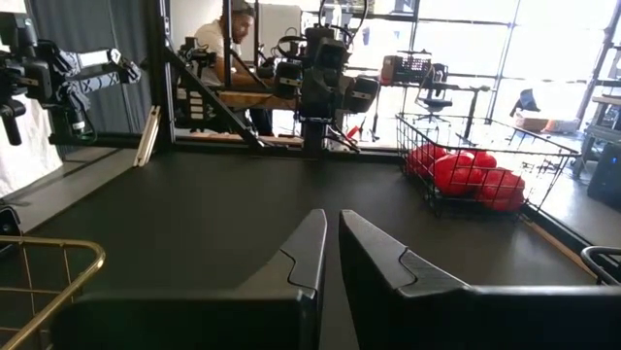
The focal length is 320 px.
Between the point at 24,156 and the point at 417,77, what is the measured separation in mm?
3549

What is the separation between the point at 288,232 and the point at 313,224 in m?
0.370

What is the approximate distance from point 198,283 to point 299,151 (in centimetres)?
46.6

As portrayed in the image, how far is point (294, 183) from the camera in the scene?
62.5cm

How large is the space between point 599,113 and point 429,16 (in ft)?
6.655

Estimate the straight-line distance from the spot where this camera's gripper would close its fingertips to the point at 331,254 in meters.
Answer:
0.316

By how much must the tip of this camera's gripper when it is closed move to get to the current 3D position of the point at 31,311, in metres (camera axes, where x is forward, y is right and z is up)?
(0.195, -0.281, -0.113)

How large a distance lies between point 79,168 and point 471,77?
168.14 inches

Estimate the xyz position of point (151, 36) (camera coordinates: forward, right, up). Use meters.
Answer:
(0.687, -0.346, 0.307)

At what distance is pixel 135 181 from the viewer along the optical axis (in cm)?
59.6

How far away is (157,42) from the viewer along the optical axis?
27.15 inches

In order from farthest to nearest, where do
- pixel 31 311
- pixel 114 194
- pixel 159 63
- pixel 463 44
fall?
pixel 463 44
pixel 159 63
pixel 114 194
pixel 31 311

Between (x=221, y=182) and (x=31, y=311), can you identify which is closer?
(x=31, y=311)

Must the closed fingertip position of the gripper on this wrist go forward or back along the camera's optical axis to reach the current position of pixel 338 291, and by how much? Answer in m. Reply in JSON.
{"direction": "forward", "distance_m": 0.243}

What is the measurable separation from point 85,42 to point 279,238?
306.0 centimetres

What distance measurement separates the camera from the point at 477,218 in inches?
20.85

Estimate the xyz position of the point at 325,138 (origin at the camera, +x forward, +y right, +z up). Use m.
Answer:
(0.770, 0.040, 0.092)

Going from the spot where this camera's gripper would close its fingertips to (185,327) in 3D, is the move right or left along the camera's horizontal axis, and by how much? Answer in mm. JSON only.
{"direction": "left", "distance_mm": 25}

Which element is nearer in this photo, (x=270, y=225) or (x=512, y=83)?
(x=270, y=225)

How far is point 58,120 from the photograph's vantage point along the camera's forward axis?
2.602 feet

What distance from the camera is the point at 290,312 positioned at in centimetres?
3.5

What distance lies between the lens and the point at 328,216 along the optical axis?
19.96 inches

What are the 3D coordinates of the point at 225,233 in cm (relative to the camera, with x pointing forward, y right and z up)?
(44.4, -11.8, -8.1)

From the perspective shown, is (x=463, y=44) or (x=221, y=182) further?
(x=463, y=44)

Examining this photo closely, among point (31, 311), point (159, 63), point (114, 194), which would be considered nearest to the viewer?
point (31, 311)

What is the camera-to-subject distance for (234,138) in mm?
789

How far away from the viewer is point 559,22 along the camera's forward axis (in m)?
3.429
